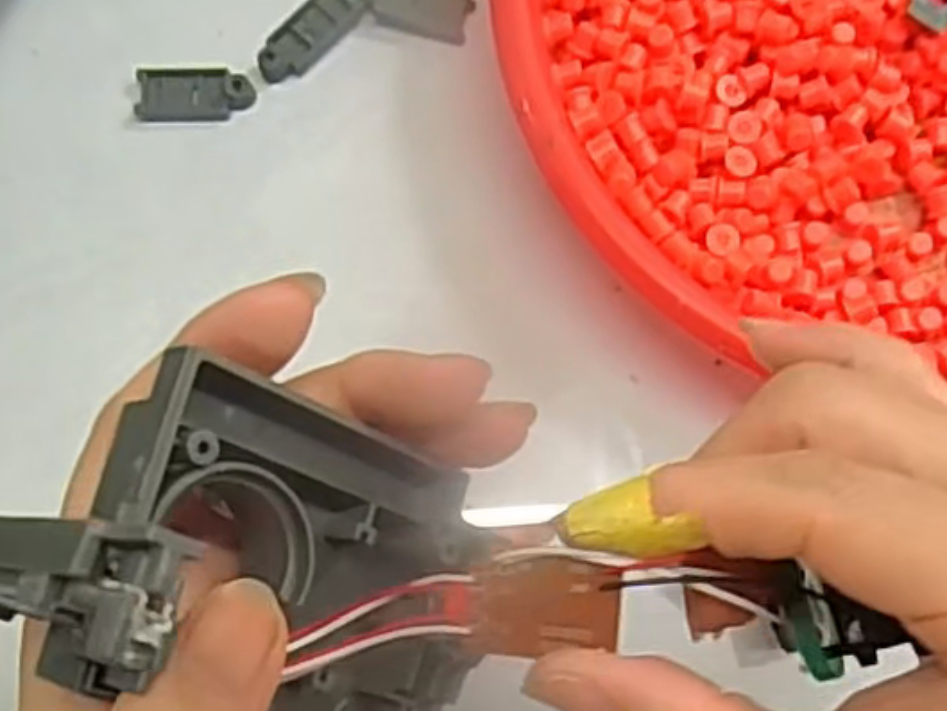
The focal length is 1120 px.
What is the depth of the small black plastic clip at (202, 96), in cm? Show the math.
Edge pixels: (134, 97), (257, 95)
Real size: about 3.7 cm
Apparent size = sqrt((257 - 134)^2 + (97 - 95)^2) = 123 px
Distance = focal length * real size / apparent size = 1120 * 3.7 / 123 = 33.7 cm
